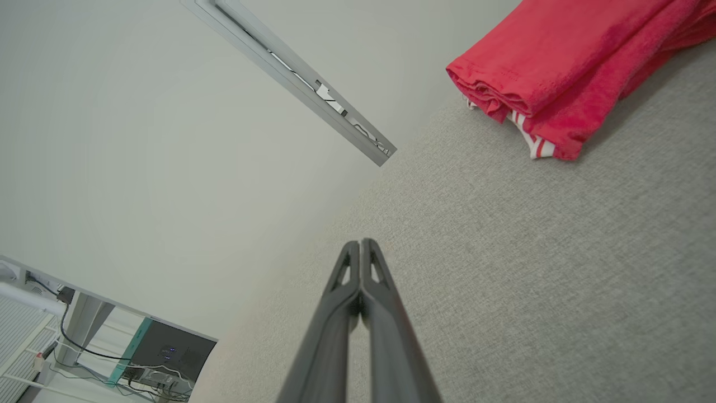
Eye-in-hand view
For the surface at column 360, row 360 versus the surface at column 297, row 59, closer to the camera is the surface at column 360, row 360.
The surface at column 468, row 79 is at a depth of 24.4 cm.
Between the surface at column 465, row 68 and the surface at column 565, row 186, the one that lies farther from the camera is the surface at column 465, row 68.
